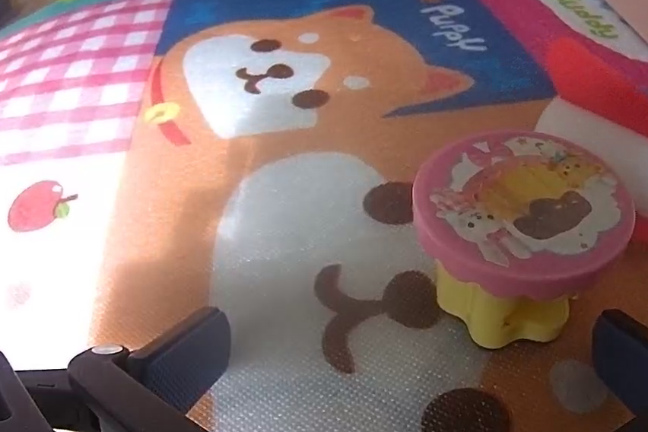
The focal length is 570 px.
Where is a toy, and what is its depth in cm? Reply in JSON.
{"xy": [519, 217], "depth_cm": 13.2}
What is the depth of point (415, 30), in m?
0.311
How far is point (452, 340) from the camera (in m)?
0.156
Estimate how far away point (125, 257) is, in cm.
17.7
